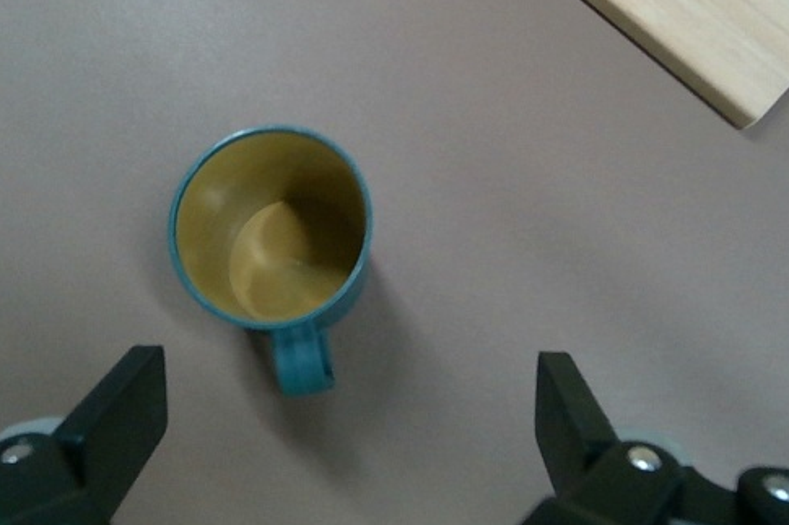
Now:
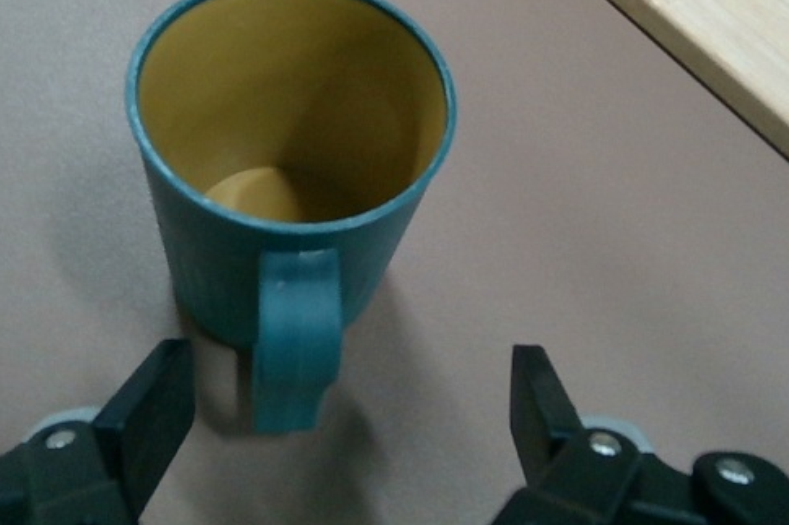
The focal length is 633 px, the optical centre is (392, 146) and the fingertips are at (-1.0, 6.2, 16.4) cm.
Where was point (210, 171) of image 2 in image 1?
[237, 221]
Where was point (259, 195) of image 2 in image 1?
[275, 227]
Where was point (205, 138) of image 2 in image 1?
[226, 213]
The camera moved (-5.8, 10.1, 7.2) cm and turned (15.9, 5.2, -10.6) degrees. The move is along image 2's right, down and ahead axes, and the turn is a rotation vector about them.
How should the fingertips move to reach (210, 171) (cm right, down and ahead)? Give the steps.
In image 1: (237, 221)
Lens distortion: small
Corrected for the turn = (237, 221) rotated by (-15.9, -5.2, 10.6) degrees = (131, 375)
Disparity in y = 375 - 171 = 204 px
Pixels from centre = 375 - 146 = 229 px
Depth = (focal length · move down - pixels from centre · move ahead) / disparity = (633 · 10.1 - 229 · 7.2) / 204 = (6393.3 - 1648.8) / 204 = 4744.5 / 204 = 23.3 cm
Right of the camera = (x - centre x) · depth / focal length = (210 - 392) · 23.3 / 633 = -6.7 cm
Down from the camera = (y - centre y) · depth / focal length = (171 - 146) · 23.3 / 633 = 0.9 cm
From the fingertips = (right, down, depth) - fingertips = (-6.7, 0.9, 23.3) - (-1.0, 6.2, 16.4) = (-5.7, -5.3, 6.9) cm
Between the fingers? no
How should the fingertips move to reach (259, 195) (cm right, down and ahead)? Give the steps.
In image 1: (275, 227)
Lens distortion: small
Corrected for the turn = (275, 227) rotated by (-15.9, -5.2, 10.6) degrees = (172, 389)
Disparity in y = 389 - 195 = 194 px
Pixels from centre = 389 - 146 = 243 px
Depth = (focal length · move down - pixels from centre · move ahead) / disparity = (633 · 10.1 - 243 · 7.2) / 194 = (6393.3 - 1749.6) / 194 = 4643.7 / 194 = 23.9 cm
Right of the camera = (x - centre x) · depth / focal length = (259 - 392) · 23.9 / 633 = -5.0 cm
Down from the camera = (y - centre y) · depth / focal length = (195 - 146) · 23.9 / 633 = 1.9 cm
From the fingertips = (right, down, depth) - fingertips = (-5.0, 1.9, 23.9) - (-1.0, 6.2, 16.4) = (-4.0, -4.3, 7.5) cm
Between the fingers? no
